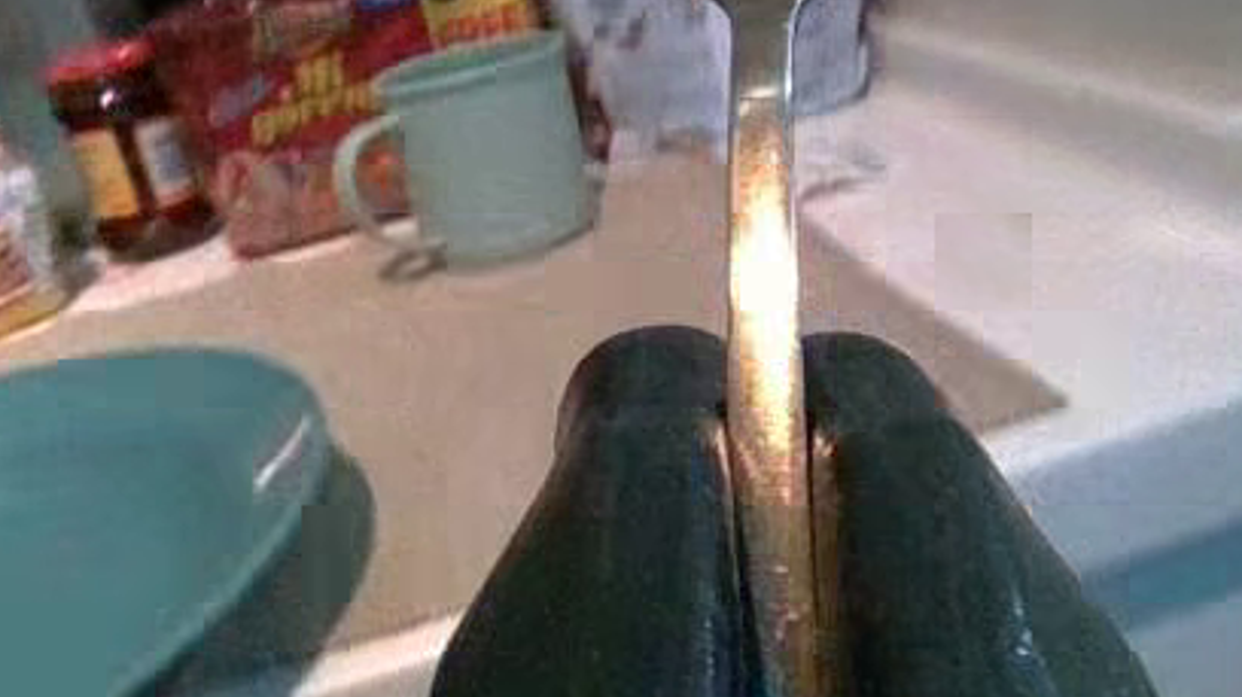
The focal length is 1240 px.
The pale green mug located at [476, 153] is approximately 3.9 inches in width.
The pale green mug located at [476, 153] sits 18.9 inches from the camera.
